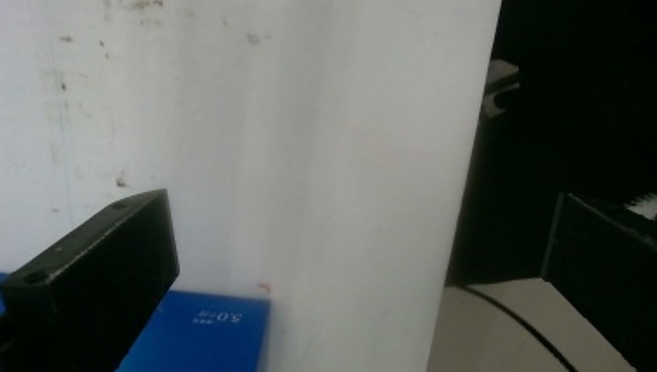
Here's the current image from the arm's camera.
**Question:** What distance separates the blue box @ 201,346 from the camera? Round it. Tell me briefly.
**Answer:** From the lens, the blue box @ 201,346 is about 10 inches away.

**Question:** Distance of pixel 279,224 relative to the blue box @ 201,346? Round it. Tell me briefly.
**Answer:** Straight-line distance, the blue box @ 201,346 to pixel 279,224: 4 inches.

**Question:** What's the range from the camera to pixel 185,73? Round it. Tell me briefly.
**Answer:** From the lens, pixel 185,73 is about 10 inches away.

**Question:** Quick one: depth of pixel 203,241? Round it. Tell me briefly.
**Answer:** Looking through the camera, pixel 203,241 is about 11 inches away.

**Question:** What depth does the camera see pixel 344,160 at? Round it. Tell me briefly.
**Answer:** From the viewpoint of this photo, pixel 344,160 is 11 inches away.

